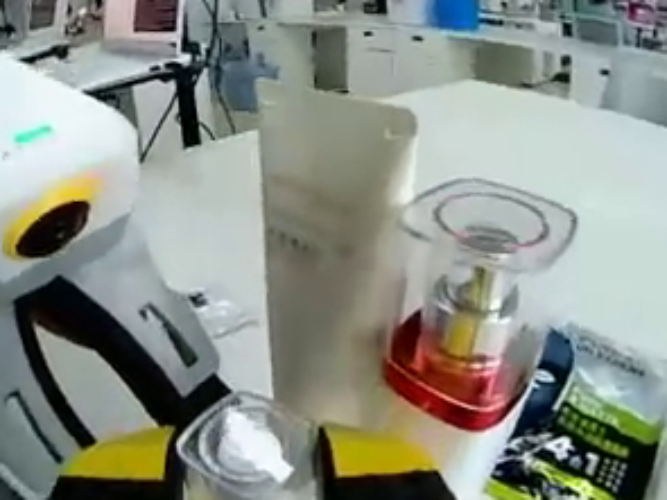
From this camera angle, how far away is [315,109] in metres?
0.120

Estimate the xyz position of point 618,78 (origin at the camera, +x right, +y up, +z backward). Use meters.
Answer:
(0.762, 0.419, -1.024)

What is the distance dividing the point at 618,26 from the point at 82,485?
3.876 metres

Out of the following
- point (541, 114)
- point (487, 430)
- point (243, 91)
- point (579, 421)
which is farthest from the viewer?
point (243, 91)

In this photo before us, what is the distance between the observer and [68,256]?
12.9 centimetres

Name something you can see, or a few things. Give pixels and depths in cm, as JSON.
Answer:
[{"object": "green sachet", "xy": [584, 435], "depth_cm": 23.1}, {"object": "cream tube", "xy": [328, 240], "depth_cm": 12.8}, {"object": "red-based bottle", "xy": [469, 302], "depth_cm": 10.7}]

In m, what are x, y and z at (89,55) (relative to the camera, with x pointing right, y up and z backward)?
(-0.449, 0.366, -0.755)

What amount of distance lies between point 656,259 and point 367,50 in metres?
2.888

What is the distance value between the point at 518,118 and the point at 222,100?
10.905 feet

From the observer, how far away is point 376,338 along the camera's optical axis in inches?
5.14

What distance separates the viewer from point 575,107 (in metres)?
0.922

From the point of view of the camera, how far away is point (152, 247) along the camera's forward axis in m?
0.420

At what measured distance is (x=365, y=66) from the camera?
3014 mm

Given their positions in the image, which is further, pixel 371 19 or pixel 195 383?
pixel 371 19

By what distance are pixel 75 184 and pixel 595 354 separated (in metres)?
0.321

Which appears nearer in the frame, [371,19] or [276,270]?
[276,270]

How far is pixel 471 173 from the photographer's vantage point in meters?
0.575

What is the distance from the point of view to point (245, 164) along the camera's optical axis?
24.08 inches
